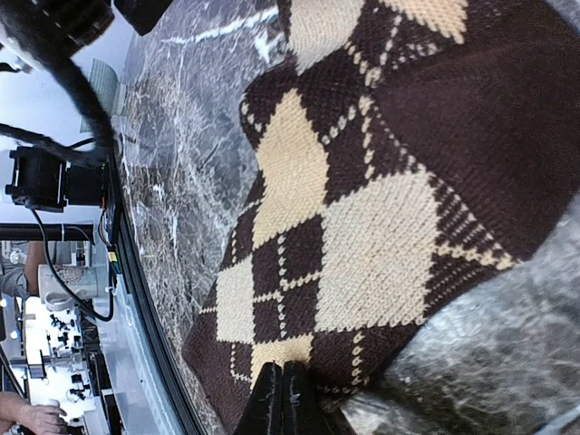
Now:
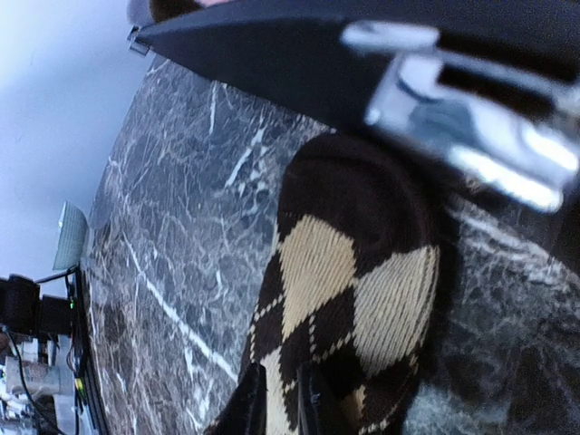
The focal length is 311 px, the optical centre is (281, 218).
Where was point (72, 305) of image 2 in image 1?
[103, 167]
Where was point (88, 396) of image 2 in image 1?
[121, 260]
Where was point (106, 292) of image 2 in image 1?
[141, 115]
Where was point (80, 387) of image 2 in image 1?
[114, 260]
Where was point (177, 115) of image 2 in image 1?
out of view
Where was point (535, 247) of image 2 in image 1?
out of view
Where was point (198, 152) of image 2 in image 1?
out of view
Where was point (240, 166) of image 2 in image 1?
out of view
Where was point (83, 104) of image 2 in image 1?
out of view
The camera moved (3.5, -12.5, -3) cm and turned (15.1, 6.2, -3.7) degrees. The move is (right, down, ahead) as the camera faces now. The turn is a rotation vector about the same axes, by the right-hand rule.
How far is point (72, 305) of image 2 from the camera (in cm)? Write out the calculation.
Same point in image 1: (103, 167)
Lens distortion: too large to triangulate
Depth by eye: about 40.2 cm
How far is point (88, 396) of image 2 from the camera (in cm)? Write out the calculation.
Same point in image 1: (121, 260)
Lens distortion: too large to triangulate
Depth by eye: about 32.5 cm
